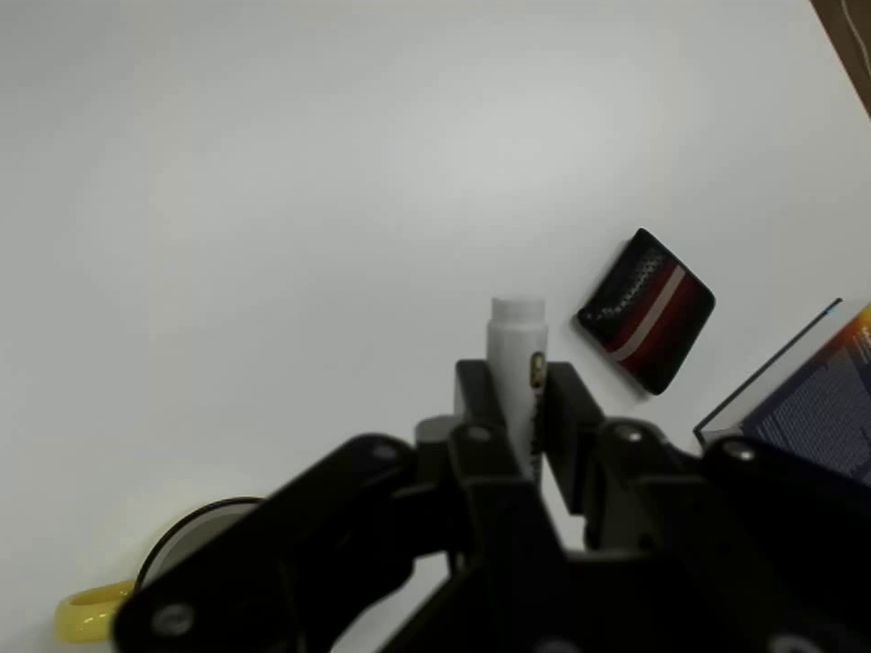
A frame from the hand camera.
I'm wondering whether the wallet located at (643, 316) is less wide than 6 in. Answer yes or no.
Yes.
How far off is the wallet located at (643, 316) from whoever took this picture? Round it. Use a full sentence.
From the viewpoint of this photo, the wallet located at (643, 316) is 51 cm away.
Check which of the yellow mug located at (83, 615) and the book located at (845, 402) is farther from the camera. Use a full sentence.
Of the yellow mug located at (83, 615) and the book located at (845, 402), the more distant from the viewpoint is the book.
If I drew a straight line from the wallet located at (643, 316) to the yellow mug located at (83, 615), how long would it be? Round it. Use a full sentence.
Between the wallet located at (643, 316) and the yellow mug located at (83, 615), the distance is 41 cm.
